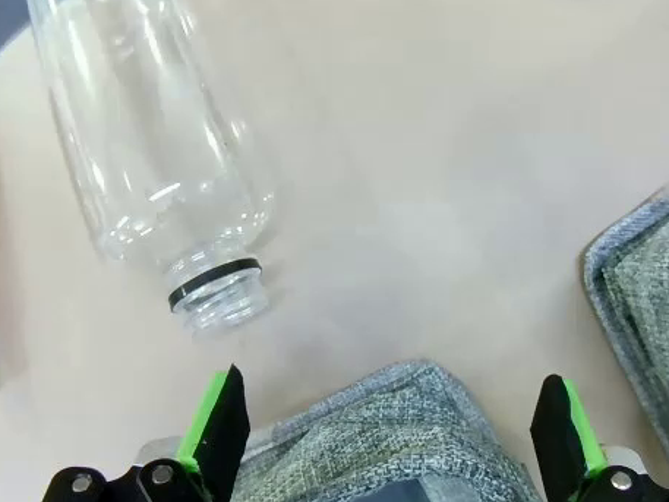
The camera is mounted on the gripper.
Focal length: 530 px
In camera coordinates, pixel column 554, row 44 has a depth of 0.24 metres.
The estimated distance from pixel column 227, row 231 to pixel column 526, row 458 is 0.18 metres.
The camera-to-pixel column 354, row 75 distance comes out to 0.26 metres.
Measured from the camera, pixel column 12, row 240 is 0.29 metres away.
